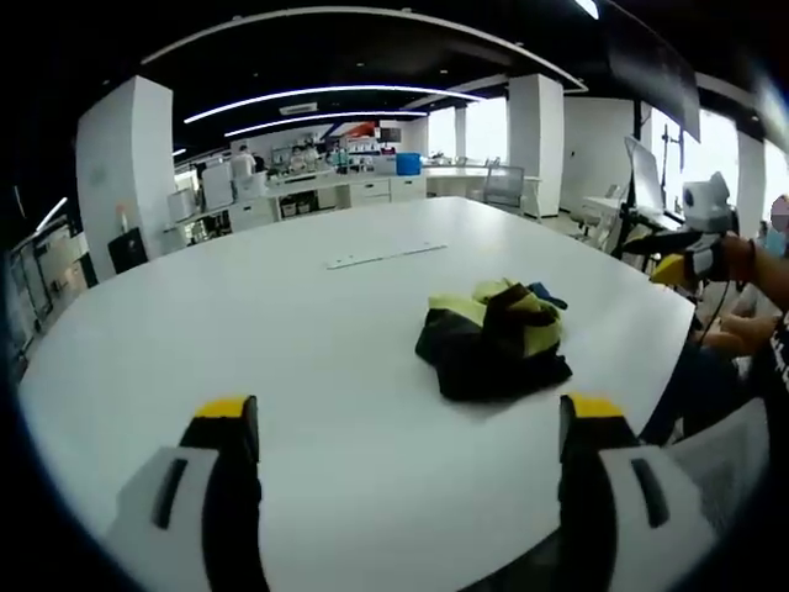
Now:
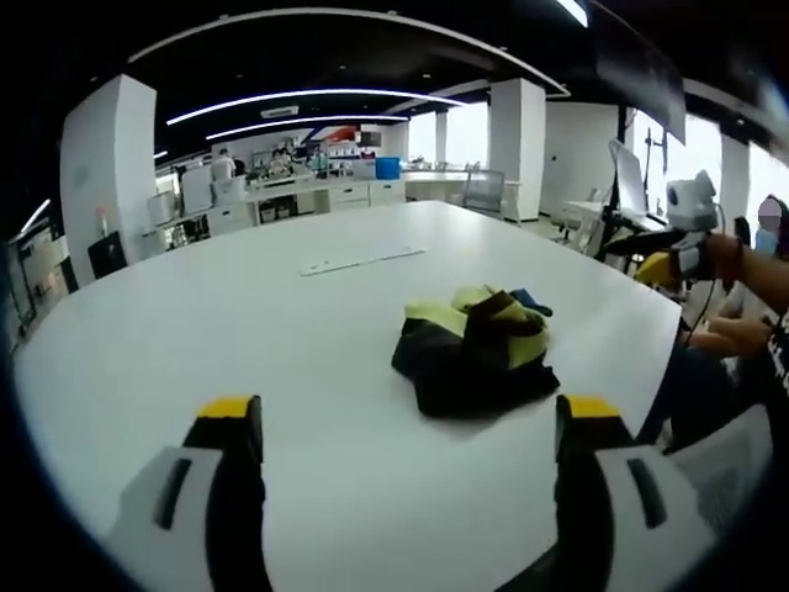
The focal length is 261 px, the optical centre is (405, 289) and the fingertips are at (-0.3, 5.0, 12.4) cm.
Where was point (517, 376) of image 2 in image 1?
[531, 364]
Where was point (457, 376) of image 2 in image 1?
[477, 363]
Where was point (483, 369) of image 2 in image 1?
[501, 357]
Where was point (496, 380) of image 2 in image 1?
[512, 367]
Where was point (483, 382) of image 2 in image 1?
[500, 369]
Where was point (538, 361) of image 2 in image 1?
[552, 351]
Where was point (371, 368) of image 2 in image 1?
[393, 358]
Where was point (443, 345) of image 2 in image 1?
[464, 334]
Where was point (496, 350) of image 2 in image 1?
[512, 339]
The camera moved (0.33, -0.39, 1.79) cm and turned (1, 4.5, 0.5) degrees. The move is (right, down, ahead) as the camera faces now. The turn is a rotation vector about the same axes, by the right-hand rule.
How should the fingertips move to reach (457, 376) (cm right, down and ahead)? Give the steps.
In image 1: (477, 363)
Lens distortion: small
Corrected for the turn = (477, 363) rotated by (-1, -4.5, -0.5) degrees = (456, 366)
Disparity in y = 366 - 376 = -10 px
Pixels from centre = 366 - 289 = 77 px
Depth = (focal length × move down - pixels from centre × move ahead) / disparity = (261 × (-0.39) - 77 × 1.79) / (-10) = (-101.79 - 137.83) / (-10) = -239.62 / (-10) = 24.0 cm
Right of the camera ≈ 5.1 cm
Down from the camera ≈ 8.5 cm
From the fingertips = (right, down, depth) - fingertips = (5.1, 8.5, 24.0) - (-0.3, 5.0, 12.4) = (5.4, 3.5, 11.6) cm
If I closed now, would that point be between the fingertips? no
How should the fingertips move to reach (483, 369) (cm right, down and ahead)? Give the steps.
In image 1: (501, 357)
Lens distortion: small
Corrected for the turn = (501, 357) rotated by (-1, -4.5, -0.5) degrees = (479, 359)
Disparity in y = 359 - 369 = -10 px
Pixels from centre = 359 - 289 = 70 px
Depth = (focal length × move down - pixels from centre × move ahead) / disparity = (261 × (-0.39) - 70 × 1.79) / (-10) = (-101.79 - 125.3) / (-10) = -227.09 / (-10) = 22.7 cm
Right of the camera ≈ 7.3 cm
Down from the camera ≈ 7.4 cm
From the fingertips = (right, down, depth) - fingertips = (7.3, 7.4, 22.7) - (-0.3, 5.0, 12.4) = (7.6, 2.4, 10.3) cm
If I closed now, would that point be between the fingertips? no
